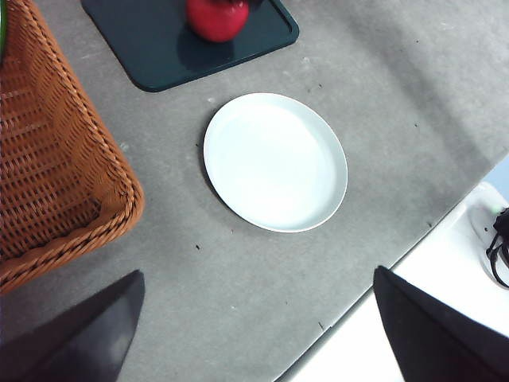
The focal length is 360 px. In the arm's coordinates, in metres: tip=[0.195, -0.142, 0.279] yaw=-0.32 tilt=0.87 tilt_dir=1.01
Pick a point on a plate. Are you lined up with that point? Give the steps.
Plate: at (274, 161)
Spot straight below the gripper: (187, 345)
Offset right in the picture ≈ 0.088 m
Offset up in the picture ≈ 0.214 m
Picture right, in the arm's axes = (cos(yaw), sin(yaw)) = (cos(-0.32), sin(-0.32)) = (0.949, -0.315)
Picture up, in the arm's axes = (-sin(yaw), cos(yaw)) = (0.315, 0.949)
Move = offset right × picture right + offset up × picture up = 0.088 × (0.949, -0.315) + 0.214 × (0.315, 0.949) = (0.151, 0.175) m
Target = tip + move = (0.195, -0.142) + (0.151, 0.175) = (0.346, 0.033) m
Distance to move = √(0.151² + 0.175²) = 0.231 m
Lined up (within 0.02 m)? 0.231 ≥ 0.02, so no
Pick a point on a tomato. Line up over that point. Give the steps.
Tomato: at (215, 17)
Spot straight below the gripper: (187, 345)
Offset right in the picture ≈ -0.005 m (measured in the arm's xy plane; from this camera angle, the point appears right of the landing spot)
Offset up in the picture ≈ 0.370 m
Picture right, in the arm's axes = (cos(yaw), sin(yaw)) = (cos(-0.32), sin(-0.32)) = (0.949, -0.315)
Picture up, in the arm's axes = (-sin(yaw), cos(yaw)) = (0.315, 0.949)
Move = offset right × picture right + offset up × picture up = -0.005 × (0.949, -0.315) + 0.370 × (0.315, 0.949) = (0.112, 0.353) m
Target = tip + move = (0.195, -0.142) + (0.112, 0.353) = (0.307, 0.211) m
Distance to move = √(0.112² + 0.353²) = 0.370 m
Lined up before the move (within 0.02 m)? 0.370 ≥ 0.02, so no
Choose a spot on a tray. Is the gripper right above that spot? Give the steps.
Tray: at (151, 48)
Spot straight below the gripper: (187, 345)
Offset right in the picture ≈ -0.077 m
Offset up in the picture ≈ 0.341 m
Picture right, in the arm's axes = (cos(yaw), sin(yaw)) = (cos(-0.32), sin(-0.32)) = (0.949, -0.315)
Picture up, in the arm's axes = (-sin(yaw), cos(yaw)) = (0.315, 0.949)
Move = offset right × picture right + offset up × picture up = -0.077 × (0.949, -0.315) + 0.341 × (0.315, 0.949) = (0.034, 0.348) m
Target = tip + move = (0.195, -0.142) + (0.034, 0.348) = (0.229, 0.206) m
Distance to move = √(0.034² + 0.348²) = 0.350 m
Lined up (within 0.02 m)? 0.350 ≥ 0.02, so no
